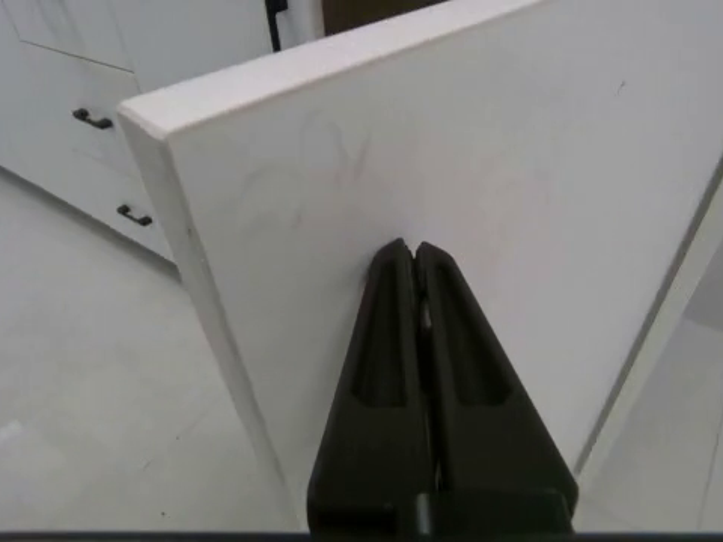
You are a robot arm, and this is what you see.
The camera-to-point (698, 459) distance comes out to 743 mm.
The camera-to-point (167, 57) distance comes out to 728 mm.
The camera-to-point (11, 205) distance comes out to 1527 mm.
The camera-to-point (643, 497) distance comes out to 709 mm.
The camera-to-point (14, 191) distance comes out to 1594 mm.
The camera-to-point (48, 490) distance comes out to 809 mm.
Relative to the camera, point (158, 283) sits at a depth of 1184 mm.
